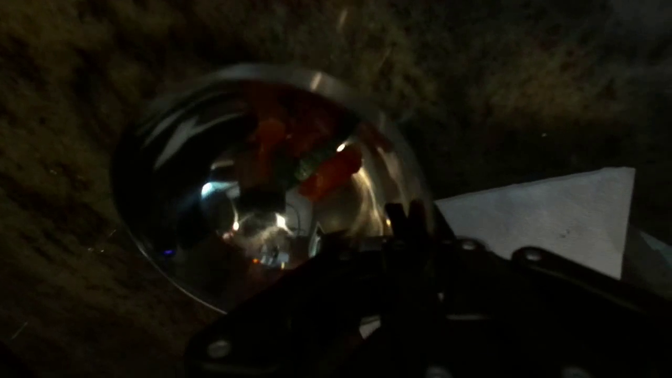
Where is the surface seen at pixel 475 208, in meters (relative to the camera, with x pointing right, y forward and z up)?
(0.072, 0.201, -0.009)

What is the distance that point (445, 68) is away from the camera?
0.537 ft

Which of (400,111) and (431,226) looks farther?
(400,111)

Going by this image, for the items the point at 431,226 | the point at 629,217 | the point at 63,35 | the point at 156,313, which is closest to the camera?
the point at 431,226

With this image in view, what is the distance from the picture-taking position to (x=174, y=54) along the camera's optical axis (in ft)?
0.565

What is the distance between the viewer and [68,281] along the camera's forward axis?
274mm

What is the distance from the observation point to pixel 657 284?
21.9 centimetres

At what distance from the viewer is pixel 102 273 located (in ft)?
0.869

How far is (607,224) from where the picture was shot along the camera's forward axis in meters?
0.198

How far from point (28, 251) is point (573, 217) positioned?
33.6 centimetres

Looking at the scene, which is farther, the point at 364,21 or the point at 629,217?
the point at 629,217

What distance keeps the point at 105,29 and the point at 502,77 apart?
0.569ft

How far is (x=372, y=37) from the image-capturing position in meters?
0.160

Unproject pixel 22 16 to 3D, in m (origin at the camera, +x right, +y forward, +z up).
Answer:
(-0.139, 0.169, 0.077)

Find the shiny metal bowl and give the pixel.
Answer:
(210, 252)

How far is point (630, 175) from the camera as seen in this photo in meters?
0.180

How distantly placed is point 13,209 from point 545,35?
30.5 cm

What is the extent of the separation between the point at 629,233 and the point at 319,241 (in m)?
0.162
